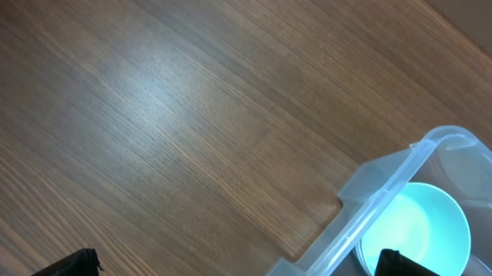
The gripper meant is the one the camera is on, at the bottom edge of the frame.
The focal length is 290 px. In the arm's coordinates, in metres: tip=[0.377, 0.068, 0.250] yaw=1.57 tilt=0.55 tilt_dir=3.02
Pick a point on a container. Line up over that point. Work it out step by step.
Container: at (449, 161)
Going straight down, the gripper lands at: (222, 207)
Error right in the picture ~ 0.212 m
Error up in the picture ~ 0.050 m
Picture right, in the arm's axes = (cos(yaw), sin(yaw)) = (cos(1.57), sin(1.57)) = (0.001, 1.000)
Picture up, in the arm's axes = (-sin(yaw), cos(yaw)) = (-1.000, 0.001)
Move = error right * picture right + error up * picture up = 0.212 * (0.001, 1.000) + 0.050 * (-1.000, 0.001) = (-0.050, 0.212) m
New position = tip + move = (0.377, 0.068) + (-0.050, 0.212) = (0.327, 0.280) m
Distance to move = sqrt((-0.050)**2 + 0.212**2) = 0.218 m
Lined up before the move (within 0.02 m)? 0.218 >= 0.02, so no
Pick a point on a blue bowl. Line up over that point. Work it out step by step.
Blue bowl: at (420, 227)
Going straight down, the gripper lands at: (222, 207)
Error right in the picture ~ 0.236 m
Error up in the picture ~ -0.023 m
Picture right, in the arm's axes = (cos(yaw), sin(yaw)) = (cos(1.57), sin(1.57)) = (0.001, 1.000)
Picture up, in the arm's axes = (-sin(yaw), cos(yaw)) = (-1.000, 0.001)
Move = error right * picture right + error up * picture up = 0.236 * (0.001, 1.000) + (-0.023) * (-1.000, 0.001) = (0.023, 0.236) m
New position = tip + move = (0.377, 0.068) + (0.023, 0.236) = (0.400, 0.304) m
Distance to move = sqrt(0.023**2 + 0.236**2) = 0.237 m
Lined up before the move (within 0.02 m)? 0.237 >= 0.02, so no
